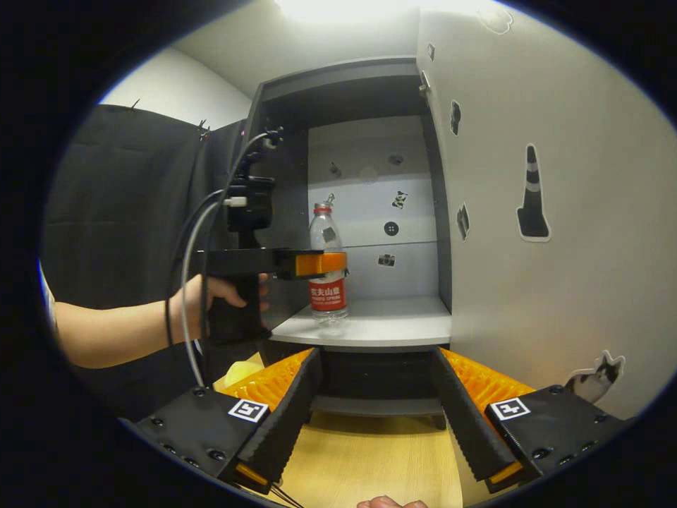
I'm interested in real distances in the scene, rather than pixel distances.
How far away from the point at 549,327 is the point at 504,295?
0.069m

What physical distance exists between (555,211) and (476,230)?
0.440 feet

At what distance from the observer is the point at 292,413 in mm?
78

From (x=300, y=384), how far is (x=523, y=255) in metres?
0.170

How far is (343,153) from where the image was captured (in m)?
0.631

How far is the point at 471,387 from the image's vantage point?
0.078m

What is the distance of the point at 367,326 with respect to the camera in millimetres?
422

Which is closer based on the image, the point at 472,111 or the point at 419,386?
the point at 472,111

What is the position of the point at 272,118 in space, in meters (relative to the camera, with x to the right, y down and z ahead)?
(-0.179, -0.374, 0.448)

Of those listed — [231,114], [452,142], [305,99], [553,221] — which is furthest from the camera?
[231,114]

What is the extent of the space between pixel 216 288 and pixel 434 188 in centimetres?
56.0

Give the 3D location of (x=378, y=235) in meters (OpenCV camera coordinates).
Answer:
(0.111, -0.060, 0.627)

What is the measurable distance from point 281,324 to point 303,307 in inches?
4.87

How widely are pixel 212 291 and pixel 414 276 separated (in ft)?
1.723

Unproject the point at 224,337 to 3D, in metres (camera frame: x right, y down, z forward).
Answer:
(-0.145, 0.113, 0.237)

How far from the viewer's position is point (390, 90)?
39.2 cm

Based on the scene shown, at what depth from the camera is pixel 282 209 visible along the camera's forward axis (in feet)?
1.746

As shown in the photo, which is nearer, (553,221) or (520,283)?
(553,221)

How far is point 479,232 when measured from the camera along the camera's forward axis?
0.657 ft

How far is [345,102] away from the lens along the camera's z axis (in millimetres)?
461

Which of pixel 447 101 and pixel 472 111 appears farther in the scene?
pixel 447 101

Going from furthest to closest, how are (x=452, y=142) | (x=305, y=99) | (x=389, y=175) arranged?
(x=389, y=175), (x=305, y=99), (x=452, y=142)

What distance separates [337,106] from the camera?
480 mm
